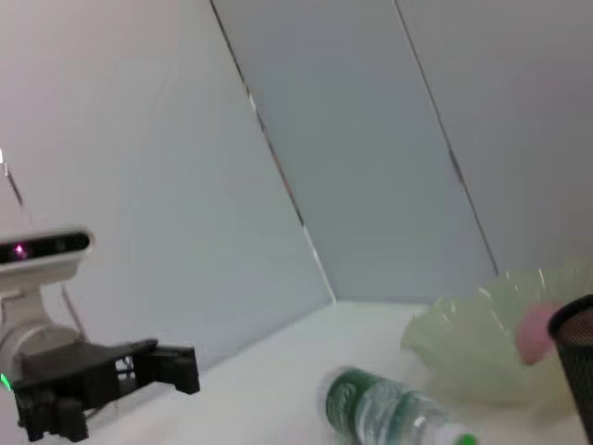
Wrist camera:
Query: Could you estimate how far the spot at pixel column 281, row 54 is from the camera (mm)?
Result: 851 mm
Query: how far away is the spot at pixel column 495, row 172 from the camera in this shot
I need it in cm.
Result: 60.6 cm
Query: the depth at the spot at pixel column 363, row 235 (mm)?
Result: 858 mm
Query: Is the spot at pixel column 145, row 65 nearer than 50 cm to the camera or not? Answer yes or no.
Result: no
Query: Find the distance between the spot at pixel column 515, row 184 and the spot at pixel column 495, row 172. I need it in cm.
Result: 2.6 cm
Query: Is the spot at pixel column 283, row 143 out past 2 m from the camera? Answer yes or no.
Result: no
